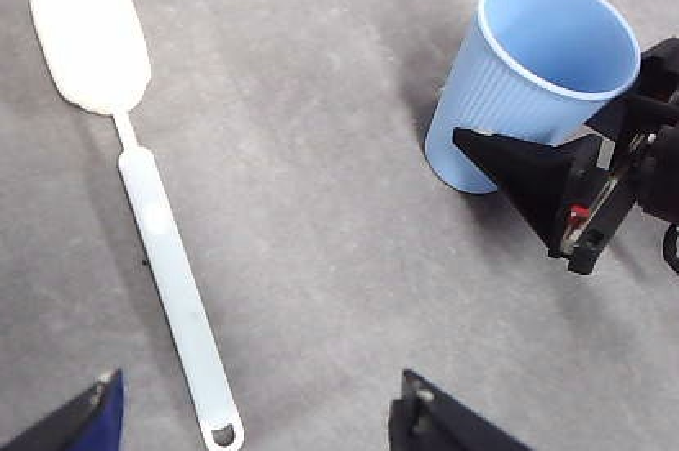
hand move to the light blue cup:
right by 16 cm, up by 3 cm, forward by 31 cm
the handle ahead of fingertips along the gripper's pointing direction:
22 cm
required lateral move for the handle:
left
